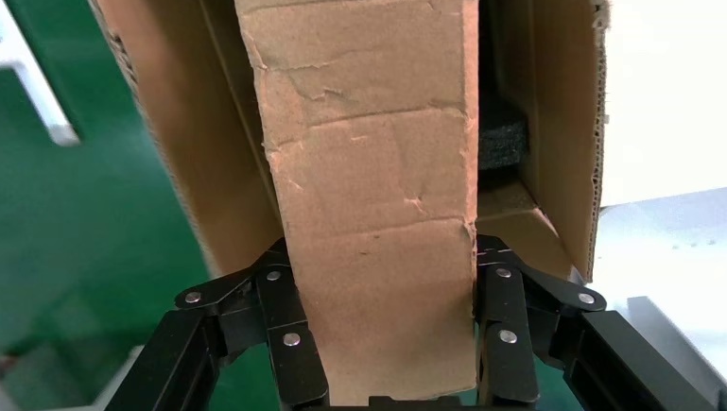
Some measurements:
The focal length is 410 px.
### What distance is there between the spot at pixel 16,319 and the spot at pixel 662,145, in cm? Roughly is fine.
127 cm

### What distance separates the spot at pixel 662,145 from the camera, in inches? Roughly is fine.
17 in

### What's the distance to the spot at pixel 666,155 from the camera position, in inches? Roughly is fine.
18 in

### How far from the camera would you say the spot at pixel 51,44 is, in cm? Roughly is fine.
62 cm

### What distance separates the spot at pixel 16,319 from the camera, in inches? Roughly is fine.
37 in

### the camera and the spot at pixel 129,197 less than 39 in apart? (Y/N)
Y

